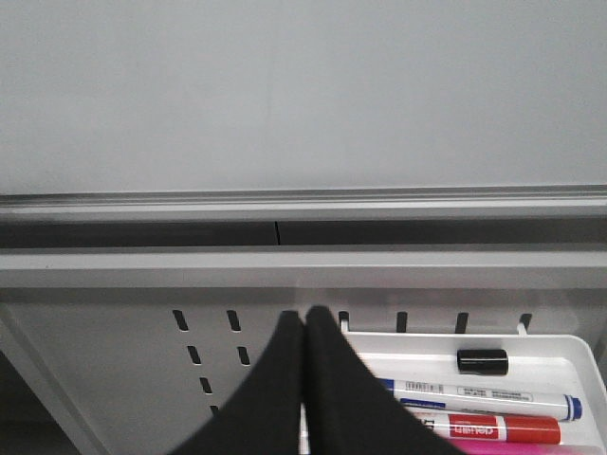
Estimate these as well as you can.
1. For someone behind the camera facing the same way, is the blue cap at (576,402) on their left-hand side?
no
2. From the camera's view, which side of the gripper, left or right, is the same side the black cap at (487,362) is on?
right
